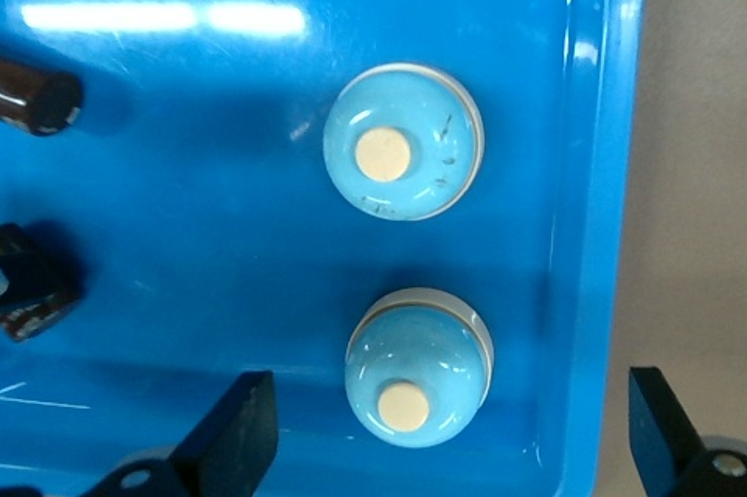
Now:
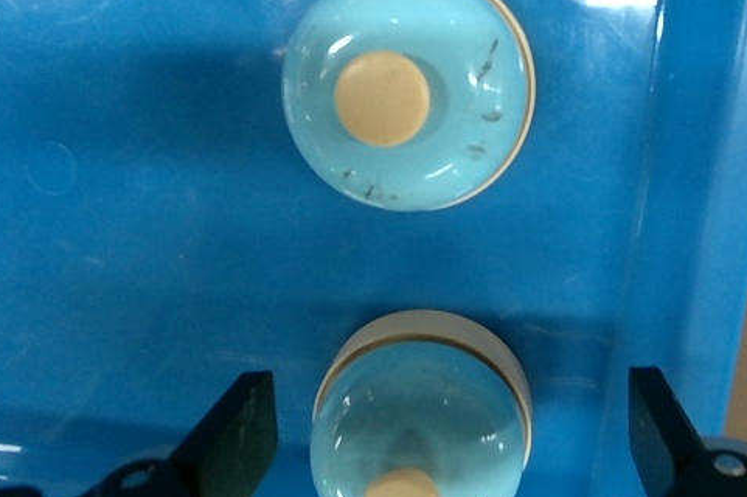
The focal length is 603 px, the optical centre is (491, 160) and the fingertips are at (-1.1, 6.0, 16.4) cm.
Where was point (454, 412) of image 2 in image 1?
[437, 350]
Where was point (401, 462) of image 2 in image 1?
[402, 378]
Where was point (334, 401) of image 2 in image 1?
[359, 346]
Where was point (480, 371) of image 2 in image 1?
[454, 325]
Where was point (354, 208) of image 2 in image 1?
[369, 220]
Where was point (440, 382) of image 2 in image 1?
[427, 330]
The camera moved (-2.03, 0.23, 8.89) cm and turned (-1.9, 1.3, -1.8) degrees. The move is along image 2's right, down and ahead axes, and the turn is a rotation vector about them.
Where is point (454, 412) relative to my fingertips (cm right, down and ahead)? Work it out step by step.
Match in image 1: (437, 350)
Lens distortion: small
Without the rotation = (437, 350) rotated by (1.9, -1.3, 1.8) degrees = (418, 327)
Disparity in y = 327 - 412 = -85 px
Pixels from centre = 327 - 160 = 167 px
Depth = (focal length * move down - pixels from centre * move ahead) / disparity = (603 * 0.23 - 167 * 8.89) / (-85) = (138.69 - 1484.63) / (-85) = -1345.94 / (-85) = 15.8 cm
Right of the camera = (x - centre x) * depth / focal length = (454 - 491) * 15.8 / 603 = -1.0 cm
Down from the camera = (y - centre y) * depth / focal length = (412 - 160) * 15.8 / 603 = 6.6 cm
Offset = (right, down, depth) - fingertips = (-1.0, 6.6, 15.8) - (-1.1, 6.0, 16.4) = (0.1, 0.6, -0.6) cm
Is that point where the fingertips would close? yes
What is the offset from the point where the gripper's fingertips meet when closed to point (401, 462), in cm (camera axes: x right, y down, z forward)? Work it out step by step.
Match in image 1: (402, 378)
Lens distortion: small
Without the rotation = (402, 378) rotated by (1.9, -1.3, 1.8) degrees = (383, 353)
Disparity in y = 353 - 462 = -109 px
Pixels from centre = 353 - 160 = 193 px
Depth = (focal length * move down - pixels from centre * move ahead) / disparity = (603 * 0.23 - 193 * 8.89) / (-109) = (138.69 - 1715.77) / (-109) = -1577.08 / (-109) = 14.5 cm
Right of the camera = (x - centre x) * depth / focal length = (401 - 491) * 14.5 / 603 = -2.2 cm
Down from the camera = (y - centre y) * depth / focal length = (462 - 160) * 14.5 / 603 = 7.3 cm
Offset = (right, down, depth) - fingertips = (-2.2, 7.3, 14.5) - (-1.1, 6.0, 16.4) = (-1.1, 1.3, -1.9) cm
Is that point where the fingertips would close? maybe
